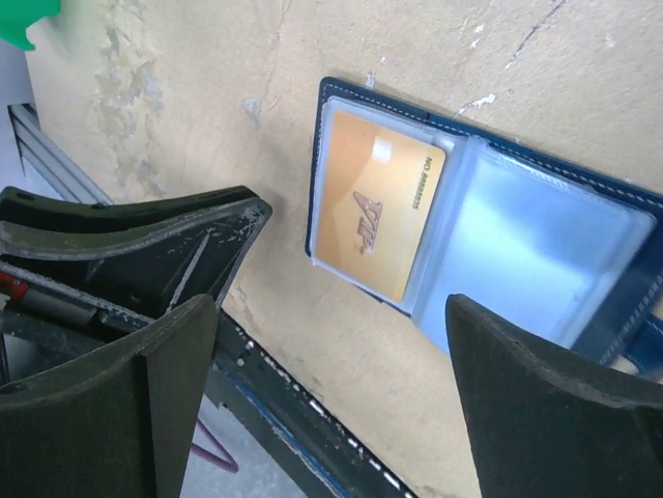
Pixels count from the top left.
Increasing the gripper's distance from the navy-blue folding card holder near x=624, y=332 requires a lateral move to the left.
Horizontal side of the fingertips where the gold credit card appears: right
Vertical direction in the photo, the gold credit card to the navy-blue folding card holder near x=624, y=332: down.
